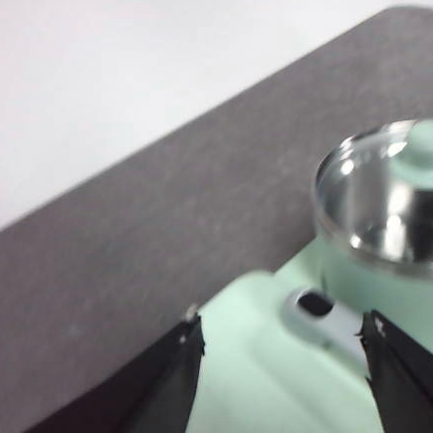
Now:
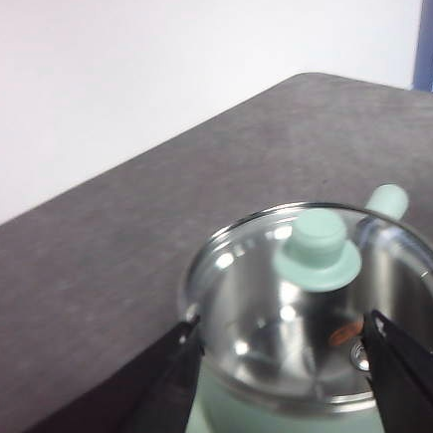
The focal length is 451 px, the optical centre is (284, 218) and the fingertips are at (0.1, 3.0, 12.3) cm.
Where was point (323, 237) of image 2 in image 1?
out of view
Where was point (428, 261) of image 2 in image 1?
out of view
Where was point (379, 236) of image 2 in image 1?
out of view
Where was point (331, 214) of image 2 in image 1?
out of view
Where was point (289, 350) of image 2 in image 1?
[395, 249]
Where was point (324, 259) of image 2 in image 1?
out of view
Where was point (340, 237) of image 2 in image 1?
out of view
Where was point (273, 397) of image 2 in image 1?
[391, 262]
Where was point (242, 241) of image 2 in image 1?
[361, 152]
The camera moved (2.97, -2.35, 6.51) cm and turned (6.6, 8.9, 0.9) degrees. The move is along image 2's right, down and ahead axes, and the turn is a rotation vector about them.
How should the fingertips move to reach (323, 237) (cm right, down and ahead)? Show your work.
Match in image 1: out of view, so can't triangulate
Estimated depth ~ 23.8 cm
Right of the camera = (x - centre x) * depth / focal length = (323 - 284) * 23.8 / 451 = 2.1 cm
Down from the camera = (y - centre y) * depth / focal length = (237 - 218) * 23.8 / 451 = 1.0 cm
From the fingertips = (right, down, depth) - fingertips = (2.1, 1.0, 23.8) - (0.1, 3.0, 12.3) = (2.0, -2.0, 11.5) cm
Between the fingers? no
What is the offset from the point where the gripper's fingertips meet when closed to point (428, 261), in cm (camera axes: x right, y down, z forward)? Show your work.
Match in image 1: out of view, so can't triangulate
Estimated depth ~ 28.4 cm
Right of the camera = (x - centre x) * depth / focal length = (428 - 284) * 28.4 / 451 = 9.1 cm
Down from the camera = (y - centre y) * depth / focal length = (261 - 218) * 28.4 / 451 = 2.7 cm
From the fingertips = (right, down, depth) - fingertips = (9.1, 2.7, 28.4) - (0.1, 3.0, 12.3) = (9.0, -0.3, 16.1) cm
Between the fingers? no
